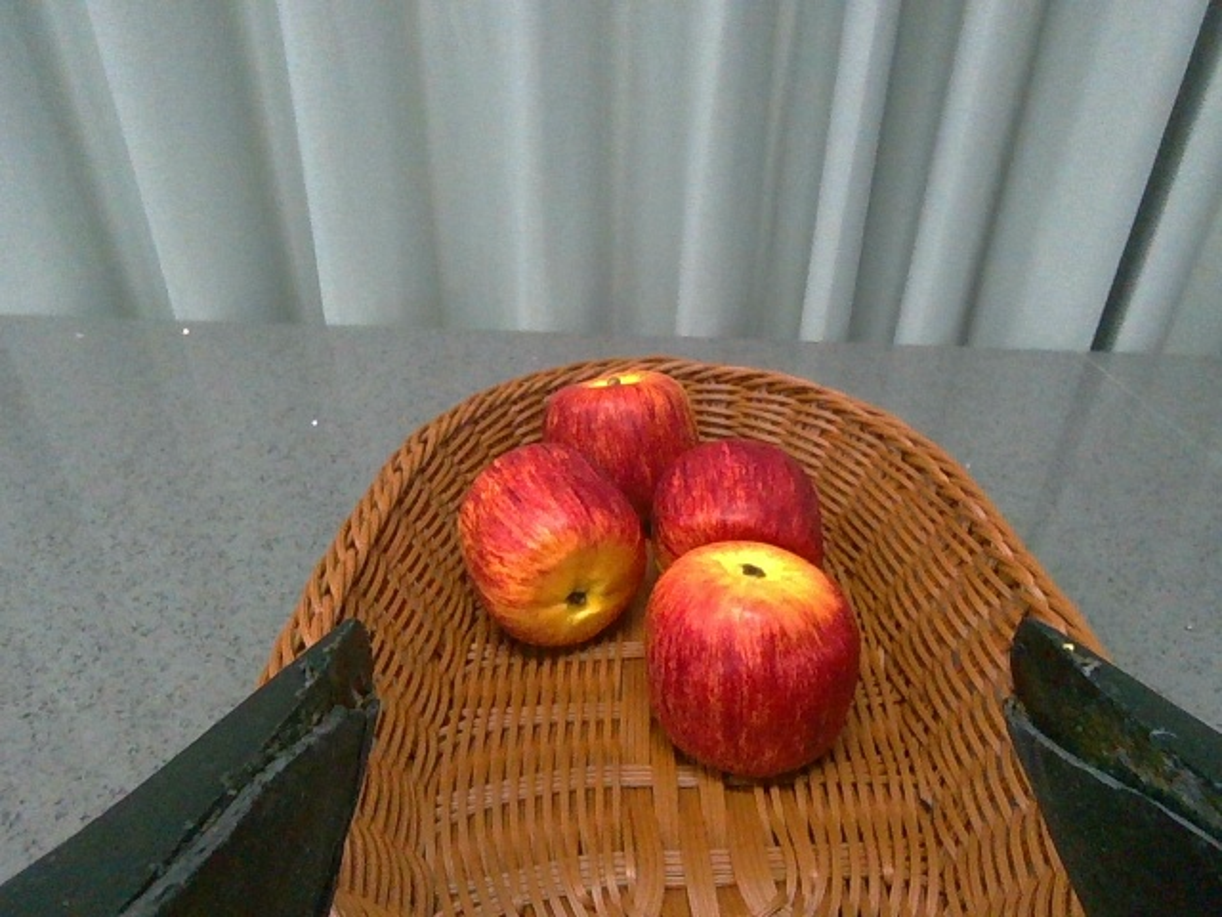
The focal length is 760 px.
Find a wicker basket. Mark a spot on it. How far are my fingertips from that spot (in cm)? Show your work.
Where the fingertips would meet: pixel (676, 630), depth ≈ 10.2 cm
Wicker basket: pixel (411, 488), depth ≈ 30.3 cm
Forward = object depth - fingertip depth = 30.3 - 10.2 = 20.1 cm
Right of the fingertips ≈ -8.8 cm
Down from the fingertips ≈ -1.4 cm
Straight-line distance = √(forward² + right² + down²) = √(20.1² + (-8.8)² + (-1.4)²) = 22.0 cm
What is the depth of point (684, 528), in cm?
28.0
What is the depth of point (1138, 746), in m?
0.076
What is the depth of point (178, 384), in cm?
53.4
